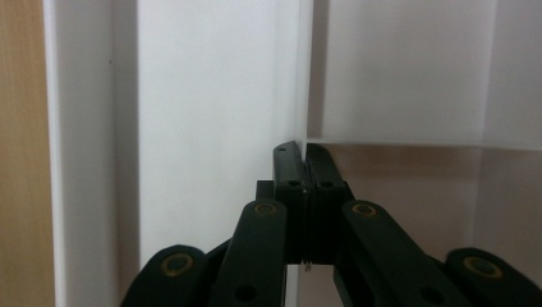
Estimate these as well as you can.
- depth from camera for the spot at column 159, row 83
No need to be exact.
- 20 cm or so.
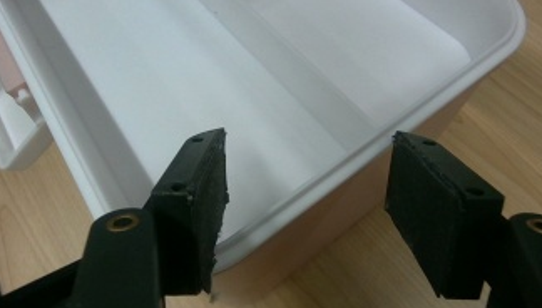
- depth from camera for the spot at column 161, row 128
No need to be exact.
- 18 cm or so.
